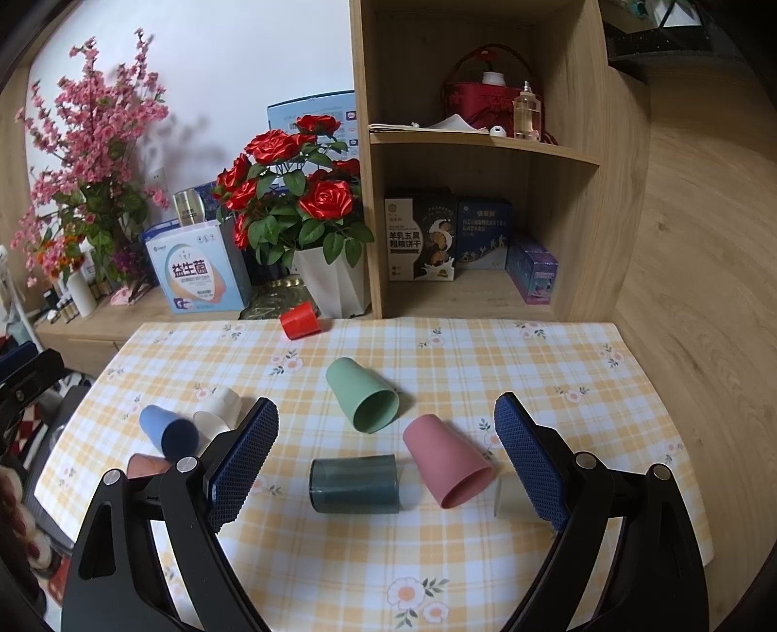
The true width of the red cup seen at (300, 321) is 67 mm.
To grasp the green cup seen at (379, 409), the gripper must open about 65 mm.
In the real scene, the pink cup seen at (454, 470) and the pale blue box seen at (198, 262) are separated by 714 mm, point to point.
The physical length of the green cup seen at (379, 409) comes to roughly 115 mm.
